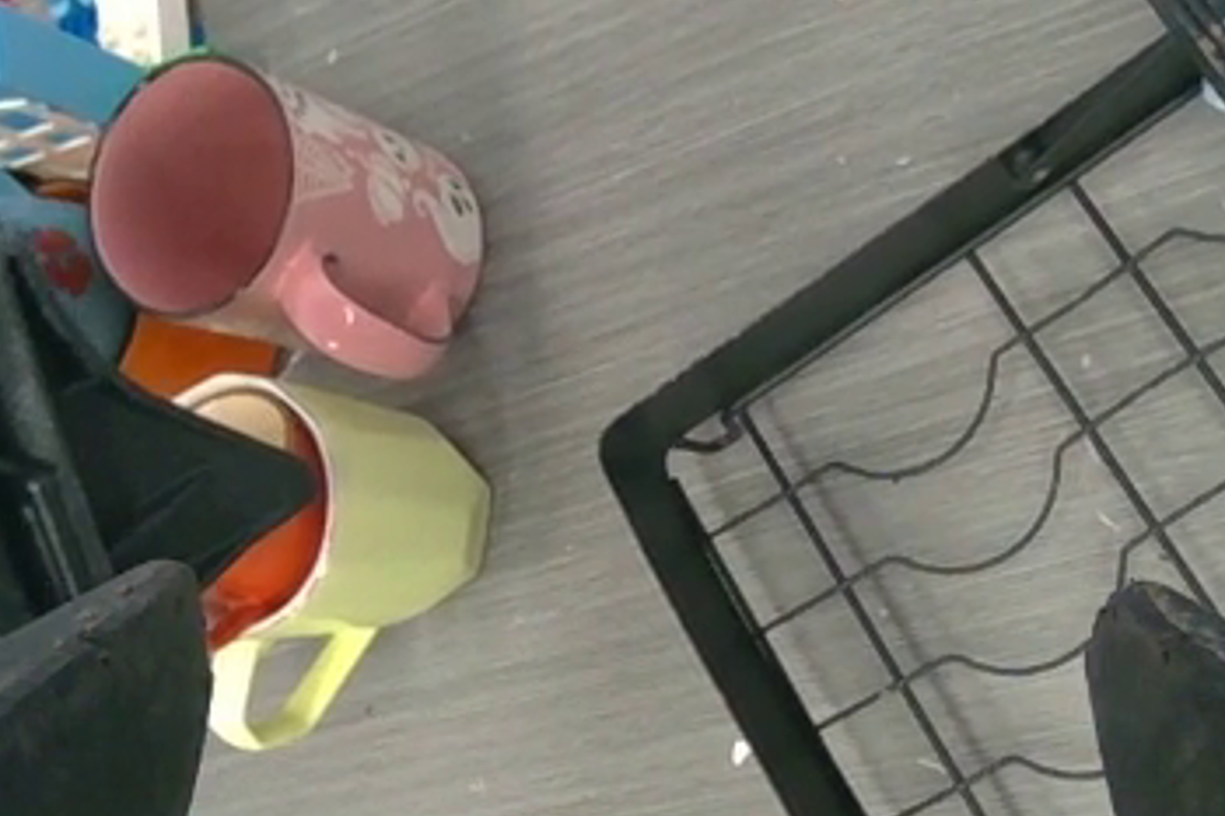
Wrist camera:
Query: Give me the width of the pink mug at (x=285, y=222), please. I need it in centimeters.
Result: 7.8 centimeters wide.
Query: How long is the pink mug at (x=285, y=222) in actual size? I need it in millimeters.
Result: Roughly 132 millimeters at its longest.
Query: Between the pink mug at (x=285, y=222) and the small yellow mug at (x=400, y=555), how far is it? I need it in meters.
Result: I'd say 0.114 meters.
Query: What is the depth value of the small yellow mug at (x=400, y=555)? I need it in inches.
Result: That's 19.6 inches.
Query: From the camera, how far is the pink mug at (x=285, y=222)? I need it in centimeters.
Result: 46.6 centimeters.
